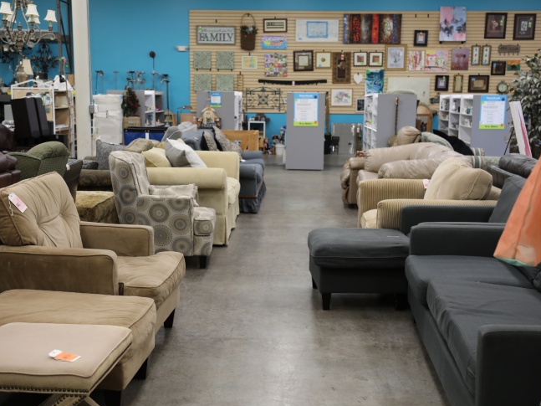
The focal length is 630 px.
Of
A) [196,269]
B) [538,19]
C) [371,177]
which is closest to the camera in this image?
[196,269]

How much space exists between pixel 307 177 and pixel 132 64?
243 inches

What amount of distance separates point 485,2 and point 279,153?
230 inches

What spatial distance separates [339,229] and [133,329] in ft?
7.03

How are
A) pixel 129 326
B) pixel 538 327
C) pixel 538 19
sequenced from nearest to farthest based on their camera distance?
pixel 538 327
pixel 129 326
pixel 538 19

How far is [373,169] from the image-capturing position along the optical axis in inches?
298

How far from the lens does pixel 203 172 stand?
5.77m

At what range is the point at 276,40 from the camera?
1467 cm

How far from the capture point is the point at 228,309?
4283mm

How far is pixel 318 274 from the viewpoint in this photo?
4278mm

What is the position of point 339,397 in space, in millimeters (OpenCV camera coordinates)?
(327, 926, 3013)

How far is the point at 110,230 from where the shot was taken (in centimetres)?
375

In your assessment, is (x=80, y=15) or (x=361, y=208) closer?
(x=361, y=208)

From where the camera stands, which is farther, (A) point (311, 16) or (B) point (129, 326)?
(A) point (311, 16)

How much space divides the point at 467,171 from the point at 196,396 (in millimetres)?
2707

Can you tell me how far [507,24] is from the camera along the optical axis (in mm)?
14512

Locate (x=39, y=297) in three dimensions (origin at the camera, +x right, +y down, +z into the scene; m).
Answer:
(-1.06, 0.43, 2.89)

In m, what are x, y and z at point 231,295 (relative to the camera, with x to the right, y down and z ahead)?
(-0.29, 0.67, 4.60)

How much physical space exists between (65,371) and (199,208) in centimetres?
350

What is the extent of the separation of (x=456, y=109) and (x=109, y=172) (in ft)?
29.0

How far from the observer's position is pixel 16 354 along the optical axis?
2182mm

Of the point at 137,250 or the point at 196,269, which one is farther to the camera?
the point at 196,269

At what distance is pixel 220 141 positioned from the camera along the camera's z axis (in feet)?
27.2
